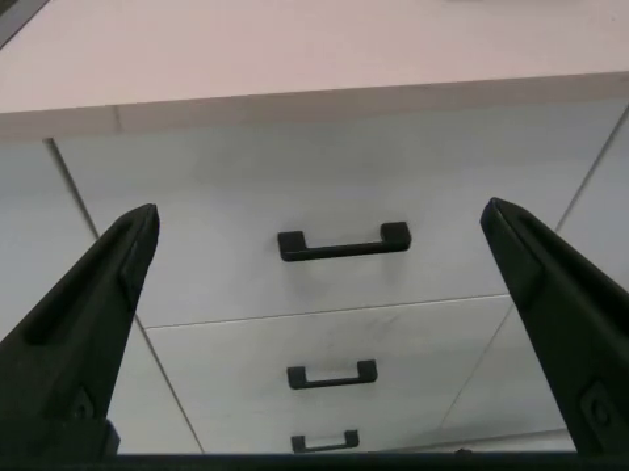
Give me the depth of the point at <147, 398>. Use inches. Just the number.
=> 19.2
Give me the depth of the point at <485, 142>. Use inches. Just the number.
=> 11.1
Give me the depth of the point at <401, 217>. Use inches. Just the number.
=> 12.8
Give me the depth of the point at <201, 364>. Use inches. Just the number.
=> 17.6
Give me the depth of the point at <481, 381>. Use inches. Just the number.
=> 22.2
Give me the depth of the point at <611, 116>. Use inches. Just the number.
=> 11.0
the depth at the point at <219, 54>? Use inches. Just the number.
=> 9.4
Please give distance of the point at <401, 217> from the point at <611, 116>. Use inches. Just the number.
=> 5.7
